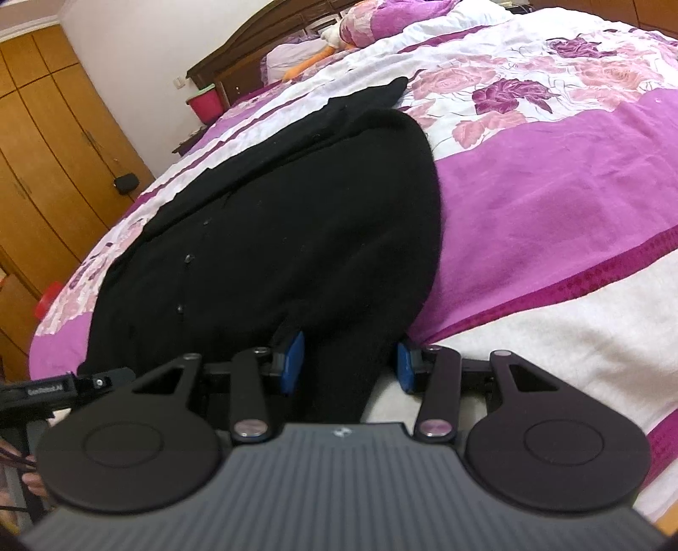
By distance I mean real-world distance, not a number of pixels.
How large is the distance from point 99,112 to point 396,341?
3128 millimetres

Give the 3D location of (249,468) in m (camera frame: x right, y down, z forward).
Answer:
(-0.017, 0.036, 0.044)

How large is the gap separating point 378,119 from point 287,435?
0.932ft

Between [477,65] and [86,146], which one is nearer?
[477,65]

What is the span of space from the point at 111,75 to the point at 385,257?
3.112 metres

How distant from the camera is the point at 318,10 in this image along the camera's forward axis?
5.346 feet

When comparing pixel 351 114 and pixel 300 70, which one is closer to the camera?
pixel 351 114

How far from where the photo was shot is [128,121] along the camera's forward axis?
2142 mm

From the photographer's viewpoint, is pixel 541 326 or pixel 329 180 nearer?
pixel 541 326

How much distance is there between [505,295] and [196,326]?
182 mm

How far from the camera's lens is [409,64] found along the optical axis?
0.416 metres

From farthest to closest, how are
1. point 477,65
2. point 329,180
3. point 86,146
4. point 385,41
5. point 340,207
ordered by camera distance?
point 86,146
point 385,41
point 477,65
point 329,180
point 340,207

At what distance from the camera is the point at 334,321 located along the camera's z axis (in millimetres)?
132

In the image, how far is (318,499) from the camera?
3.9cm

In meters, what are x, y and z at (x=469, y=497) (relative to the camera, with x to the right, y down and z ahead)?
(0.020, 0.037, 0.037)

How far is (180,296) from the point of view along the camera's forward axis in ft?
0.761

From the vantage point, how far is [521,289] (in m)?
0.117

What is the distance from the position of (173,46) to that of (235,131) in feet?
6.165

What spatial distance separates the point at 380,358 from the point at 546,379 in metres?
0.061

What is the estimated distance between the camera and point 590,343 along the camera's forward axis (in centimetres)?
8.6

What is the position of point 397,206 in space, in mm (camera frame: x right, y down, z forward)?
(30, -32, 180)

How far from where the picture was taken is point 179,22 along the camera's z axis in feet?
5.331

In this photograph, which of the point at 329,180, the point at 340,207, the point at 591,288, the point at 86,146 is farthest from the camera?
the point at 86,146
